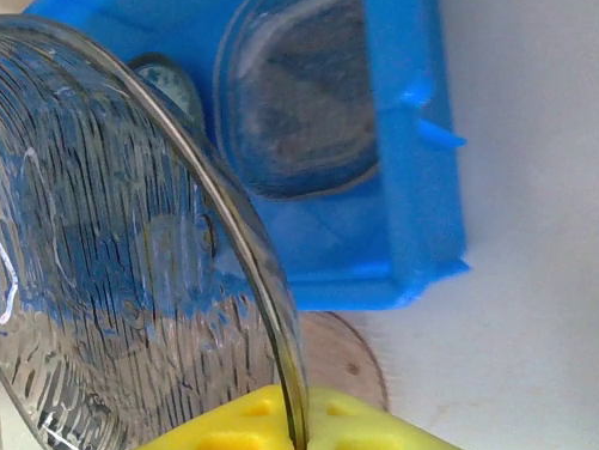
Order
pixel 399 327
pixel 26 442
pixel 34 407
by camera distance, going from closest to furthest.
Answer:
pixel 34 407
pixel 399 327
pixel 26 442

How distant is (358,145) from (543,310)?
132 millimetres

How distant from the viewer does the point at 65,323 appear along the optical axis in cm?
16.2

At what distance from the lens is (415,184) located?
0.174 m

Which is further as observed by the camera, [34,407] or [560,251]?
[560,251]

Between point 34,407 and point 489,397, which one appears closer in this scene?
point 34,407

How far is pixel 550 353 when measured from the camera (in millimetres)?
228

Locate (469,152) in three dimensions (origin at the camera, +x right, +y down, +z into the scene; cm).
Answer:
(9.1, -3.9, 25.4)

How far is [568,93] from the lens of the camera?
0.738 feet

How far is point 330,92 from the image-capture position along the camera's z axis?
0.293 metres

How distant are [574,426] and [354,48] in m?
0.232

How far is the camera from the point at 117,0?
35.4 cm

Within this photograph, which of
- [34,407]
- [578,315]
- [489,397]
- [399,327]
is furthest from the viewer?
[399,327]

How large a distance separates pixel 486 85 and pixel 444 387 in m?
0.165

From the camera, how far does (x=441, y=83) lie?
0.807 ft

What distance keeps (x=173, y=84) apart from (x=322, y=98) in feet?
0.468

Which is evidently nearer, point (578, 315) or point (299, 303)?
point (299, 303)

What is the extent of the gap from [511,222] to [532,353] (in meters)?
0.067

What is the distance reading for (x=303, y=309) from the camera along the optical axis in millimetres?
201

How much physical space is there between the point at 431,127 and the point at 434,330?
0.120 metres

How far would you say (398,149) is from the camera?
0.174 metres

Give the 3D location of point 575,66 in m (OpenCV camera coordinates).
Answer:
(0.130, -0.074, 0.223)

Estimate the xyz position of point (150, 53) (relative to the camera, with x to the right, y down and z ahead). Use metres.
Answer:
(-0.120, -0.138, 0.380)
